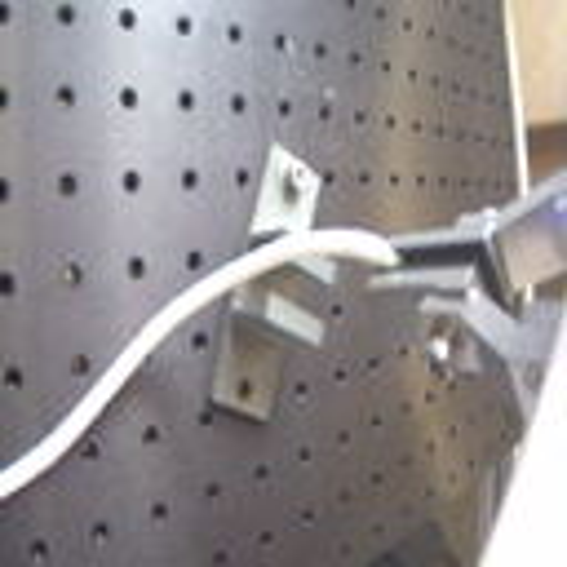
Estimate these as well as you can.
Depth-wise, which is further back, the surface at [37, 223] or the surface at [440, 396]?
surface at [440, 396]

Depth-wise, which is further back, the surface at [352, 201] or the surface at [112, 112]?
surface at [352, 201]

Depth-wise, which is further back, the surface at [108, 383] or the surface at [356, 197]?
surface at [356, 197]

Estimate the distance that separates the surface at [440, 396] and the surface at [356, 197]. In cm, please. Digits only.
11.8

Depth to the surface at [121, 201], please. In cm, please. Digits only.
16.6

